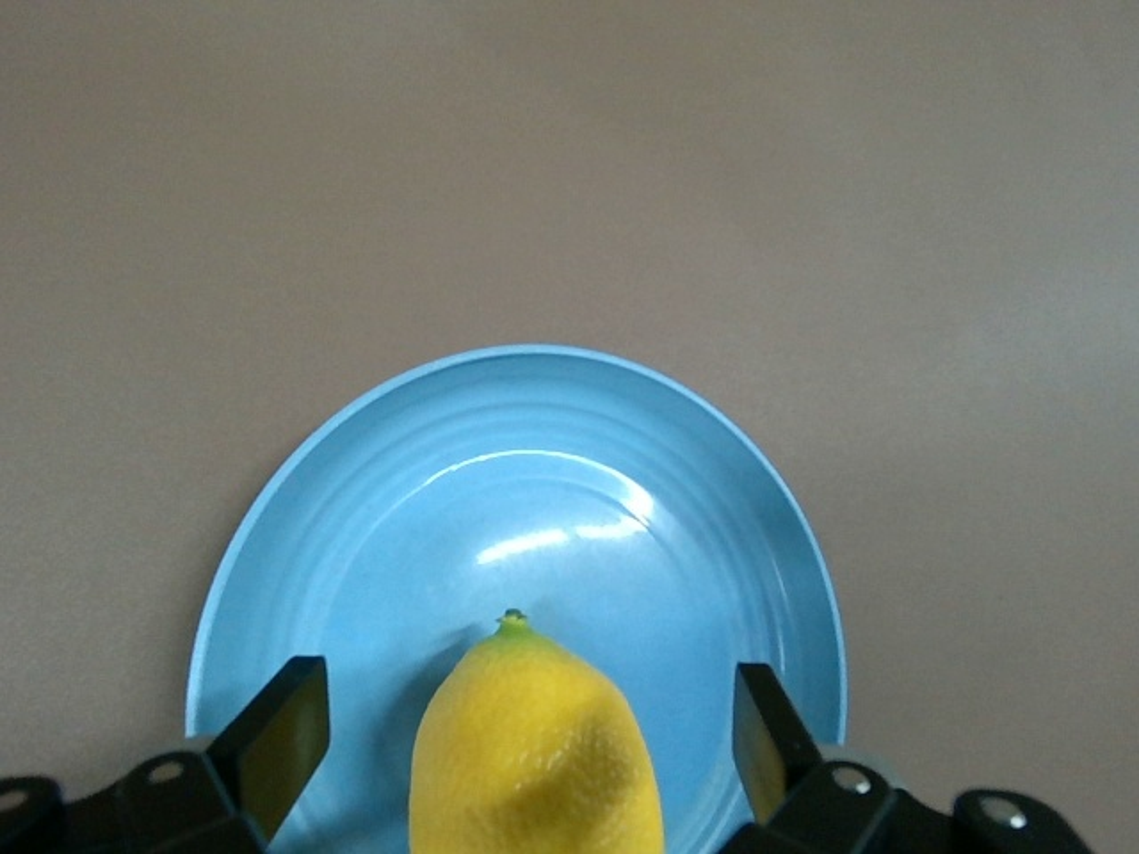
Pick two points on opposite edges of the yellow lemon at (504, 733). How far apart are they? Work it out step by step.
Actual span ≈ 5.4 cm
Edges: (417, 733), (641, 733)
Span in pixels = 641 - 417 = 224 px
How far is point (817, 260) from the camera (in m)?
0.305
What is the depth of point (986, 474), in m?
0.310
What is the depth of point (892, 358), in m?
0.307
